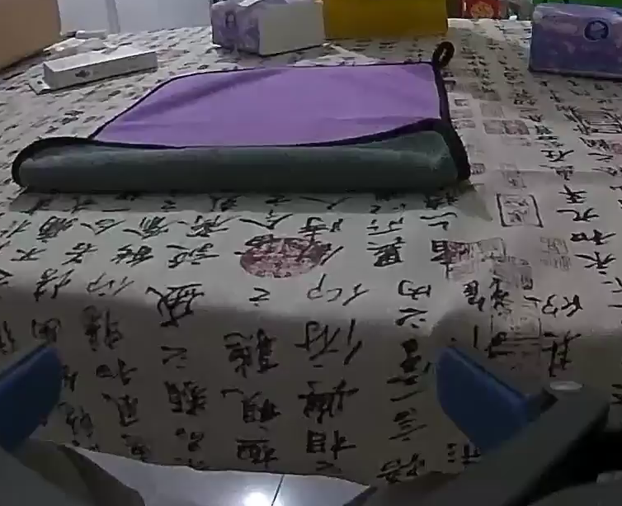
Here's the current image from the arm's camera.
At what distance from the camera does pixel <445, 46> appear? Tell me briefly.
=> The depth is 0.622 m.
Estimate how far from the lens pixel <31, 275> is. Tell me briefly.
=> It's roughly 0.297 m from the lens.
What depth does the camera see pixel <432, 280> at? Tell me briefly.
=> Maybe 0.277 m.
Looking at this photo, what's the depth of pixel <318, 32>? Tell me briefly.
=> Roughly 0.751 m.
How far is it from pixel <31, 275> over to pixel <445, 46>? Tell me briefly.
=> Somewhere around 0.494 m.
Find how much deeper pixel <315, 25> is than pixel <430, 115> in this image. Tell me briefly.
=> Something like 0.268 m.
